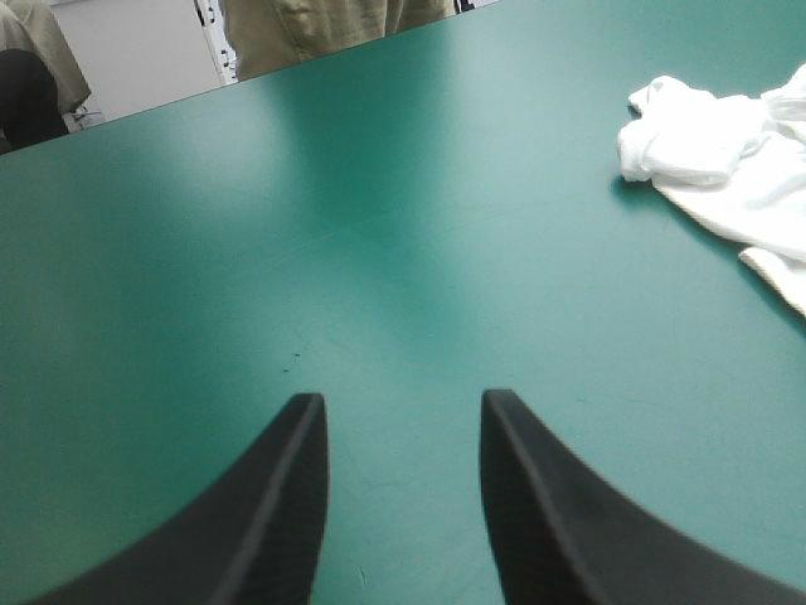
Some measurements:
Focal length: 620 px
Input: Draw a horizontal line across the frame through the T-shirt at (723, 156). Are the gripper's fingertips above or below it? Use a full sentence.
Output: The gripper's fingertips appear below the T-shirt at (723, 156) in the frame.
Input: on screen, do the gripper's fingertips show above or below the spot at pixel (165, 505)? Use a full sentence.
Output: The gripper's fingertips appear above the spot at pixel (165, 505) in the photo.
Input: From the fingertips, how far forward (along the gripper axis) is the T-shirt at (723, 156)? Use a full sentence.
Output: Ignoring sideways offset, the T-shirt at (723, 156) is ahead of the fingertips along the gripper's axis by 35.9cm.
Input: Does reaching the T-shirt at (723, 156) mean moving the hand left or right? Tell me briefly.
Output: The T-shirt at (723, 156) lies to the gripper's right.
